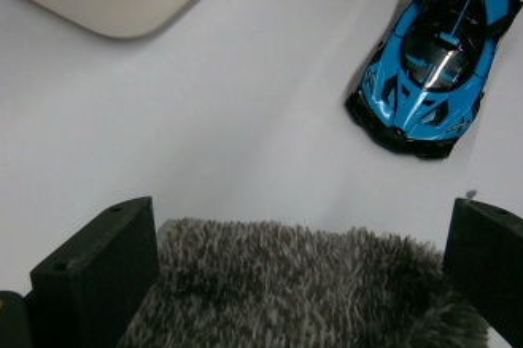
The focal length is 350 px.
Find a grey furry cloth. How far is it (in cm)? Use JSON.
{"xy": [280, 302], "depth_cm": 10.6}
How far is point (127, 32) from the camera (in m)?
0.217
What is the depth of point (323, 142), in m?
0.199
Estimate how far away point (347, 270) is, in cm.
11.6
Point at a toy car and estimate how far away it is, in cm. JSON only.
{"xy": [414, 100], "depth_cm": 19.2}
